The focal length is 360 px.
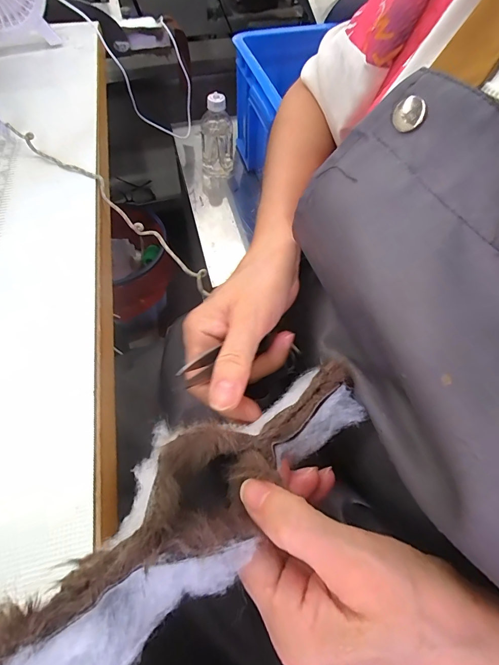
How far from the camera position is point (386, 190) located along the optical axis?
0.16 meters

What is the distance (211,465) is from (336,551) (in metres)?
0.06

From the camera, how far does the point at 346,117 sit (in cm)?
24.7

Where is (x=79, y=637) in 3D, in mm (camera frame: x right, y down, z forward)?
(-57, 99, 137)

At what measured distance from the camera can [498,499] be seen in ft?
0.43

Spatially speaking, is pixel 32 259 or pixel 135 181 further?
pixel 135 181

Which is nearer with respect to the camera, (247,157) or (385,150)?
(385,150)

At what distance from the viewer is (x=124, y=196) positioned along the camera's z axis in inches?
36.00

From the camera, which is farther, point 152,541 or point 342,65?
point 342,65

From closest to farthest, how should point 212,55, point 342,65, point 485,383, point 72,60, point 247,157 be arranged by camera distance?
point 485,383, point 342,65, point 72,60, point 247,157, point 212,55

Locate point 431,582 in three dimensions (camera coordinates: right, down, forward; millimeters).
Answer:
(68, 91, 155)

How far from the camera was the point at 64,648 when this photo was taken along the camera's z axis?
0.13 metres

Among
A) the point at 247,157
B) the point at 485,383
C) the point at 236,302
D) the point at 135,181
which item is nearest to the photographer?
the point at 485,383

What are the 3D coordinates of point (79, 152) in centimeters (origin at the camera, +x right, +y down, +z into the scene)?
(-26.9, -28.8, 52.7)

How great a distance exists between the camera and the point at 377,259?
15.5 centimetres

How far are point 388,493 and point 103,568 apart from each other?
15.4 cm

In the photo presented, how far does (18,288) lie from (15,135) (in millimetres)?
161

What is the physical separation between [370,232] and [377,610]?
0.15 metres

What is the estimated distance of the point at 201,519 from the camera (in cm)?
15.7

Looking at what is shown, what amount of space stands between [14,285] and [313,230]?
199 millimetres

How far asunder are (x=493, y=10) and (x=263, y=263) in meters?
0.16

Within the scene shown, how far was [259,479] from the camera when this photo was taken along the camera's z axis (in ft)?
0.60

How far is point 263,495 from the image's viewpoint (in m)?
0.17
